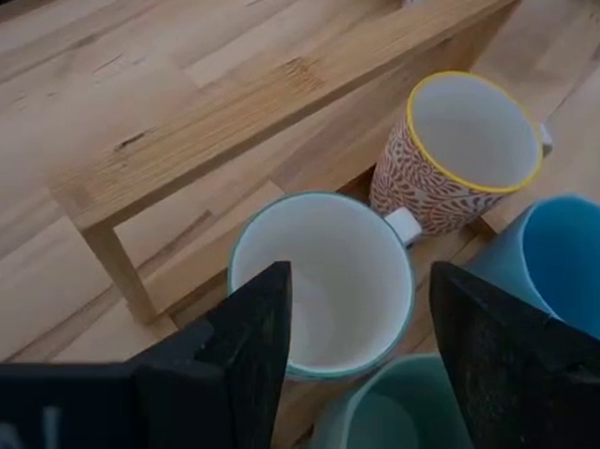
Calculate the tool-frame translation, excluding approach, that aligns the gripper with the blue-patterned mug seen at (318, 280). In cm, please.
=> 1.5 cm to the left, then 5.2 cm down
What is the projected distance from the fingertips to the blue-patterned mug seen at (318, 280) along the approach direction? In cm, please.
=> 9.7 cm
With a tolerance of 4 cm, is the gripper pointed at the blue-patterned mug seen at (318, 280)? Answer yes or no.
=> No
